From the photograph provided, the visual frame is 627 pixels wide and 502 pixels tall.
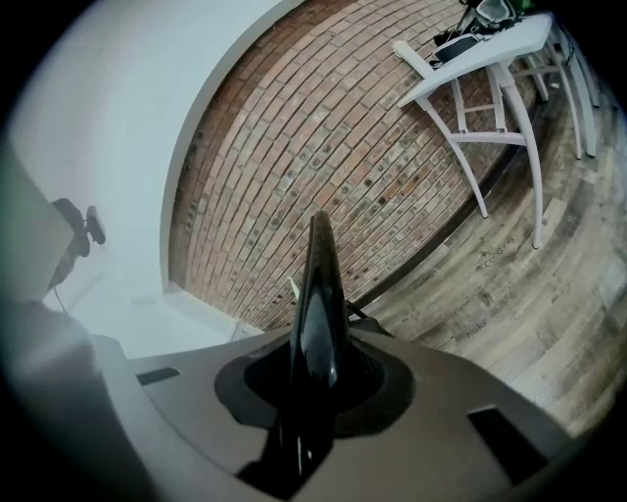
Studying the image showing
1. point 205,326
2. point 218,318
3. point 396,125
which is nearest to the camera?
point 396,125

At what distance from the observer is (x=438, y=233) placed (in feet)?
2.347

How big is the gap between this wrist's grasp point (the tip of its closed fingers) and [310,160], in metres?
0.647

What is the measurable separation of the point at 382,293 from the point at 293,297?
0.615 meters

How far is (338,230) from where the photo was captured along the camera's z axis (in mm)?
738

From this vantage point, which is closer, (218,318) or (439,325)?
(439,325)

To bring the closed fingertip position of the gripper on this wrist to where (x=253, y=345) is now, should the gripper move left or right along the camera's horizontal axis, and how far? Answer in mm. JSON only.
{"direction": "left", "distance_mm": 30}

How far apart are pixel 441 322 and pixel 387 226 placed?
54.0cm

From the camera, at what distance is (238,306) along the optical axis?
42.79 inches

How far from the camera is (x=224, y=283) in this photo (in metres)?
0.961

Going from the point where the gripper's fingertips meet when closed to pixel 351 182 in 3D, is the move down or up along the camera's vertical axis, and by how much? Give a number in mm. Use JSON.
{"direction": "up", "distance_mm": 369}

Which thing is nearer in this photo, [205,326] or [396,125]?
[396,125]

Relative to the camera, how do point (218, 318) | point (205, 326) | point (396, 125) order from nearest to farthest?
point (396, 125) → point (205, 326) → point (218, 318)

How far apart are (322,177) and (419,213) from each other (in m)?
0.528

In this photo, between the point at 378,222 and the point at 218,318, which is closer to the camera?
the point at 378,222

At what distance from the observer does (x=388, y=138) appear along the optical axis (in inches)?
19.80

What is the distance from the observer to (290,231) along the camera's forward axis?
745 millimetres

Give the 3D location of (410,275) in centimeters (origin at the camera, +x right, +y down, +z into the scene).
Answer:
(58.2, 13.3, 83.4)

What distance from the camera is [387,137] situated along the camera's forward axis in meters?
0.501

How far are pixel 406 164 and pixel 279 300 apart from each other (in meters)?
1.108

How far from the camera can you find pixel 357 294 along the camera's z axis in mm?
977

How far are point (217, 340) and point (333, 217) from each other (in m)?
1.321

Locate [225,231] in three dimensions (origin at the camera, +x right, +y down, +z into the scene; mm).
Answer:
(-518, -123, 750)

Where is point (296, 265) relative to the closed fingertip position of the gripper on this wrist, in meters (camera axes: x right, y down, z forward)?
(-0.118, 0.014, 0.747)

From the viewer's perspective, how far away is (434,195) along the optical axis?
61.6cm

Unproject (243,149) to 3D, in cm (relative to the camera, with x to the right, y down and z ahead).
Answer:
(-33.2, -46.4, 53.9)

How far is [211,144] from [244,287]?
2.898ft
